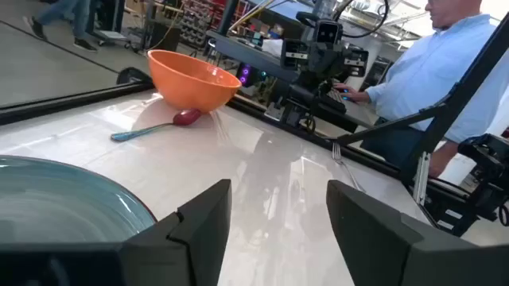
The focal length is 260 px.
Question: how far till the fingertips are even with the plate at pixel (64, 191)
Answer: roughly 0.116 meters

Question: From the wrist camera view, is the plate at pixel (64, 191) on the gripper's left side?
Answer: yes

